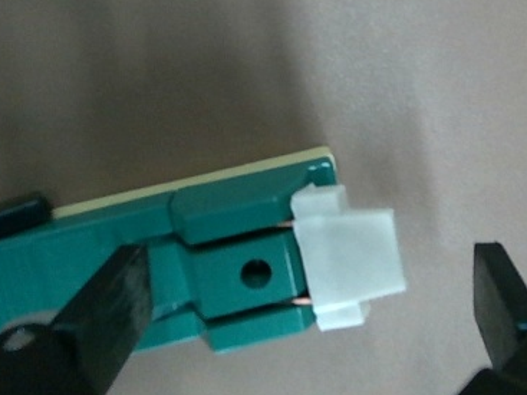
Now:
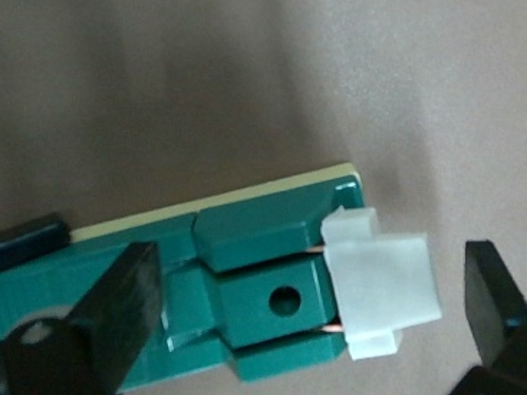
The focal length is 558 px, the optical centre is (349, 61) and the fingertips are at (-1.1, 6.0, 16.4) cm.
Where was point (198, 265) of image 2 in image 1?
[174, 239]
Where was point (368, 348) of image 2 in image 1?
[335, 319]
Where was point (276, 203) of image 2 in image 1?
[251, 182]
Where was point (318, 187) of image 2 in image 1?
[292, 168]
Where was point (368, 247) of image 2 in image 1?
[336, 222]
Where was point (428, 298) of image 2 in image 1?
[393, 271]
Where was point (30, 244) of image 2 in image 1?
[12, 219]
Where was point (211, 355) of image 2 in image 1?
[186, 328]
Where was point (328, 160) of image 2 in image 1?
[305, 143]
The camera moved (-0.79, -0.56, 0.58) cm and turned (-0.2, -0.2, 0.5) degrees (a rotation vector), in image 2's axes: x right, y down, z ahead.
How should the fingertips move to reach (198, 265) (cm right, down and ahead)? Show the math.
Match in image 1: (174, 239)
Lens distortion: small
Without the rotation = (174, 239) rotated by (0.2, 0.2, -0.5) degrees = (178, 238)
Parallax in y = 238 - 265 = -27 px
Pixels from centre = 238 - 61 = 177 px
Depth = (focal length * move down - pixels from centre * move ahead) / parallax = (558 * (-0.56) - 177 * 0.58) / (-27) = (-312.48 - 102.66) / (-27) = -415.14 / (-27) = 15.4 cm
Right of the camera = (x - centre x) * depth / focal length = (198 - 349) * 15.4 / 558 = -4.2 cm
Down from the camera = (y - centre y) * depth / focal length = (265 - 61) * 15.4 / 558 = 5.6 cm
Offset = (right, down, depth) - fingertips = (-4.2, 5.6, 15.4) - (-1.1, 6.0, 16.4) = (-3.1, -0.4, -1.0) cm
Between the fingers? maybe
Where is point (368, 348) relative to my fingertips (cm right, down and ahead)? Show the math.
Match in image 1: (335, 319)
Lens distortion: small
Without the rotation = (335, 319) rotated by (0.2, 0.2, -0.5) degrees = (339, 317)
Parallax in y = 317 - 348 = -31 px
Pixels from centre = 317 - 61 = 256 px
Depth = (focal length * move down - pixels from centre * move ahead) / parallax = (558 * (-0.56) - 256 * 0.58) / (-31) = (-312.48 - 148.48) / (-31) = -460.96 / (-31) = 14.9 cm
Right of the camera = (x - centre x) * depth / focal length = (368 - 349) * 14.9 / 558 = 0.5 cm
Down from the camera = (y - centre y) * depth / focal length = (348 - 61) * 14.9 / 558 = 7.7 cm
Offset = (right, down, depth) - fingertips = (0.5, 7.7, 14.9) - (-1.1, 6.0, 16.4) = (1.6, 1.7, -1.5) cm
Between the fingers? maybe
